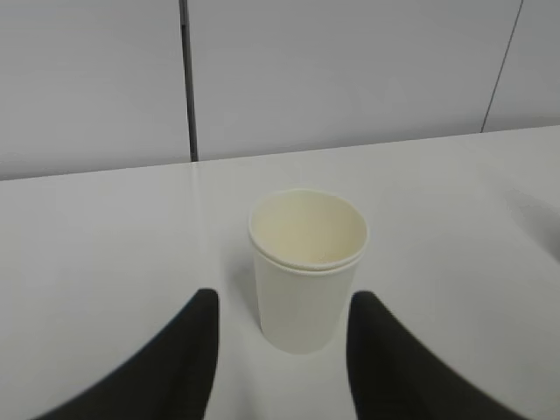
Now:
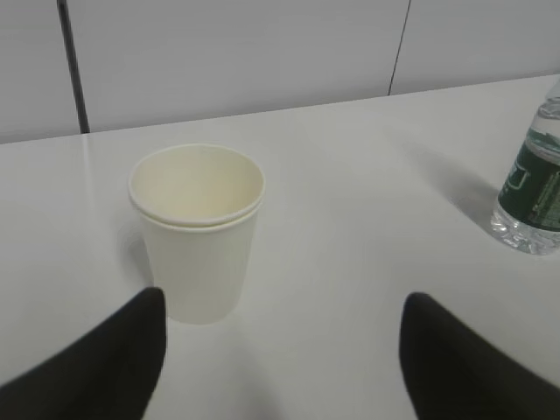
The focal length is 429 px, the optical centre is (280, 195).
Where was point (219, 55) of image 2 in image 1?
[317, 93]
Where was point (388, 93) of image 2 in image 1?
[482, 129]
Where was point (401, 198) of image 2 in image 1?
[494, 245]
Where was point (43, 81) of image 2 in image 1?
[166, 116]
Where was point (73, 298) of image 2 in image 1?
hidden
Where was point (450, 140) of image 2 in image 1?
[549, 185]
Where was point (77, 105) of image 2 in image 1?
[191, 136]
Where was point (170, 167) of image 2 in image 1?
[278, 209]
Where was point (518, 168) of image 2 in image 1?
out of view
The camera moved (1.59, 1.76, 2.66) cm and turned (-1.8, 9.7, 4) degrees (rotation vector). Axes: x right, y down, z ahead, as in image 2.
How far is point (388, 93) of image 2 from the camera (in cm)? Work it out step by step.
Match in image 1: (482, 129)
Lens distortion: small
With the camera's turn undone = (482, 129) rotated by (1.8, -9.7, -4) degrees = (395, 109)
Shift in y = 109 − 93 = 16 px
Pixels from centre = 109 − 195 = -86 px
Depth = (focal length × move down − pixels from centre × move ahead) ÷ shift = (429 × 1.76 − (-86) × 2.66) ÷ 16 = (755.04 − (-228.76)) ÷ 16 = 983.8 ÷ 16 = 61.5 cm
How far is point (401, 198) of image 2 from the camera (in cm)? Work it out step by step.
Match in image 1: (494, 245)
Lens distortion: small
With the camera's turn undone = (494, 245) rotated by (1.8, -9.7, -4) degrees = (411, 217)
Shift in y = 217 − 198 = 19 px
Pixels from centre = 217 − 195 = 22 px
Depth = (focal length × move down − pixels from centre × move ahead) ÷ shift = (429 × 1.76 − 22 × 2.66) ÷ 19 = (755.04 − 58.52) ÷ 19 = 696.52 ÷ 19 = 36.7 cm
